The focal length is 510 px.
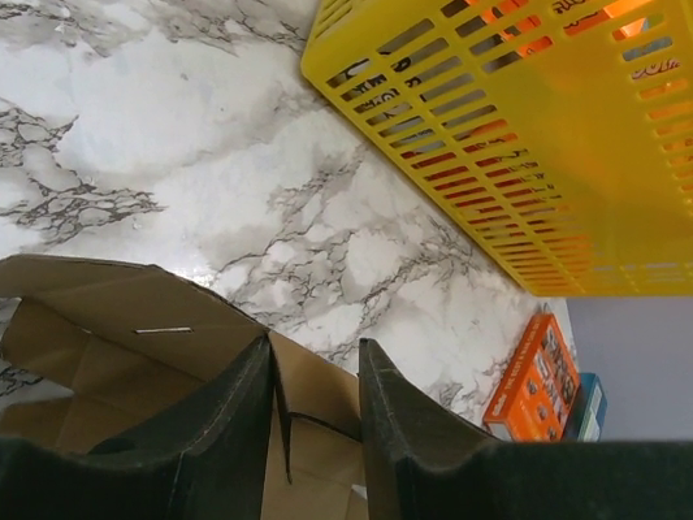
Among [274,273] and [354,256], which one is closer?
[274,273]

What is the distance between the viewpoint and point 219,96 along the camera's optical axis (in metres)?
0.31

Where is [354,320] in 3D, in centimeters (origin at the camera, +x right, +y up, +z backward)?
(0.5, -4.3, -36.3)

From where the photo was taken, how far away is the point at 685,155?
1.052ft

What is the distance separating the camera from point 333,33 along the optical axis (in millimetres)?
328

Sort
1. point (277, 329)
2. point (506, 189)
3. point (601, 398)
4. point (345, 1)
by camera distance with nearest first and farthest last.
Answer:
1. point (277, 329)
2. point (345, 1)
3. point (506, 189)
4. point (601, 398)

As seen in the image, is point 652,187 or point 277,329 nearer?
point 277,329

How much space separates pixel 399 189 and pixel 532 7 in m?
0.19

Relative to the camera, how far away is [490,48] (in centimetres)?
29.6

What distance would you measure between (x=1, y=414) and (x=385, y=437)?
0.19m

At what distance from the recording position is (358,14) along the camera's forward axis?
0.31 metres

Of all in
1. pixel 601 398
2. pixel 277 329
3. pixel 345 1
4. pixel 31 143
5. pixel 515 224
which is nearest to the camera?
pixel 31 143

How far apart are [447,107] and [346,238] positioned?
11.3cm

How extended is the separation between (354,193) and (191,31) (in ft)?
0.50

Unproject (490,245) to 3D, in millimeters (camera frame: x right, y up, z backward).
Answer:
(140, 14, -497)

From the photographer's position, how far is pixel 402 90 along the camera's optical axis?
0.34 m

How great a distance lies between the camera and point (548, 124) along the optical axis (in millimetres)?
333

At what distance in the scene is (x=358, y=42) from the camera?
318mm

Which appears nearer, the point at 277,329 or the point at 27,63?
the point at 27,63

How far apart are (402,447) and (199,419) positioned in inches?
1.41

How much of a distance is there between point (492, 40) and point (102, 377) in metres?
0.27

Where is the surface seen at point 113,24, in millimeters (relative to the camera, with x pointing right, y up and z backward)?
(-121, 123, -267)

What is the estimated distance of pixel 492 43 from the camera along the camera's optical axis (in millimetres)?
292
